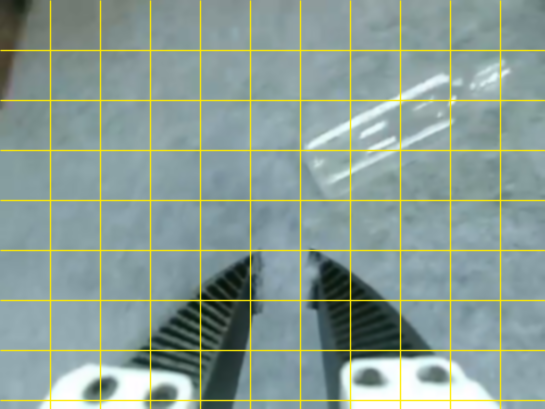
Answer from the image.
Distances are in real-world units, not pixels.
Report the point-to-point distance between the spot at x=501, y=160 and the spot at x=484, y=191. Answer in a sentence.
The distance from the spot at x=501, y=160 to the spot at x=484, y=191 is 1.8 cm.
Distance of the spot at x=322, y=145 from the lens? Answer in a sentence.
The spot at x=322, y=145 sits 24.3 cm from the camera.
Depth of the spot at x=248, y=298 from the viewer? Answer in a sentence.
The camera is separated from the spot at x=248, y=298 by 12.0 cm.
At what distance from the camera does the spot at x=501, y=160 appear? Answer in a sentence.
The camera sees the spot at x=501, y=160 at a depth of 20.1 cm.
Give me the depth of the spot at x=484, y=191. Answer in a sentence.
From where the picture was taken, the spot at x=484, y=191 is about 20.1 cm away.
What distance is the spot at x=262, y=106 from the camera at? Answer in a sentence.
The scene depth at the spot at x=262, y=106 is 26.6 cm.
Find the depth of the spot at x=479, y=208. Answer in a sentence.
The depth of the spot at x=479, y=208 is 20.1 cm.
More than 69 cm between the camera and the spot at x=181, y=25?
No.
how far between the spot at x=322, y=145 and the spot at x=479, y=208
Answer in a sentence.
In the real scene, the spot at x=322, y=145 and the spot at x=479, y=208 are separated by 9.6 cm, point to point.
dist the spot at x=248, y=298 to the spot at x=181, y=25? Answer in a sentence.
Going straight from the spot at x=248, y=298 to the spot at x=181, y=25 covers 26.4 cm.
